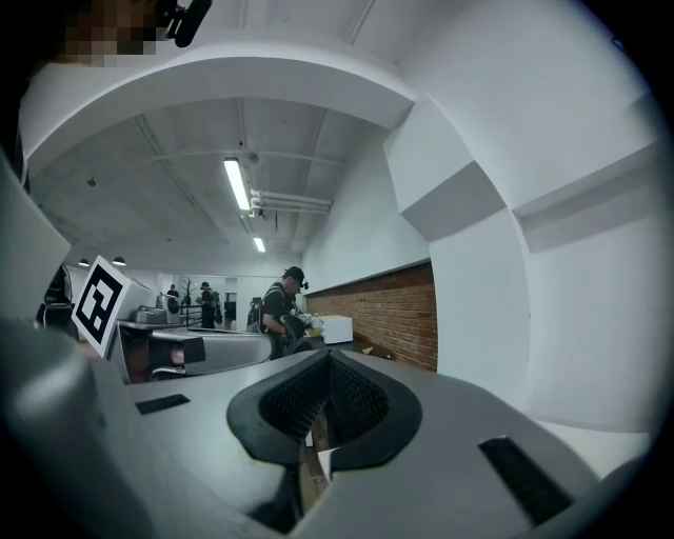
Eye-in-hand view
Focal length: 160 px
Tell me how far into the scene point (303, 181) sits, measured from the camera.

2.49 meters

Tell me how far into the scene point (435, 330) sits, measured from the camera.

0.87 meters

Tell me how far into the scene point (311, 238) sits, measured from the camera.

4.28 meters

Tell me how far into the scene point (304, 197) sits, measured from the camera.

2.38 meters

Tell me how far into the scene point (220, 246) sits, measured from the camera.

4.75 meters

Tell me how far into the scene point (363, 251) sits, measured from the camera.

1.52 meters

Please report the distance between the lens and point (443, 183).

0.48 meters

